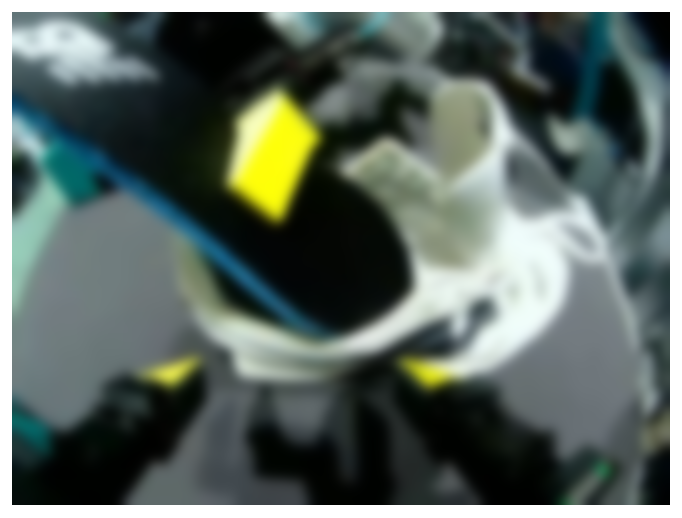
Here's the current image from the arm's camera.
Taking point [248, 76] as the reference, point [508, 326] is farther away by 3.1 centimetres.
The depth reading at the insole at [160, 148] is 4.6 centimetres.
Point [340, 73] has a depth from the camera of 12.4 centimetres.
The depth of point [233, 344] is 11.3 centimetres.
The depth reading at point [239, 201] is 6.6 centimetres.
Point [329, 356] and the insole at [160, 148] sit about 9.9 centimetres from each other.
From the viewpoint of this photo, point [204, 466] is 12.7 centimetres away.
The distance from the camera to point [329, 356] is 10.8 centimetres.
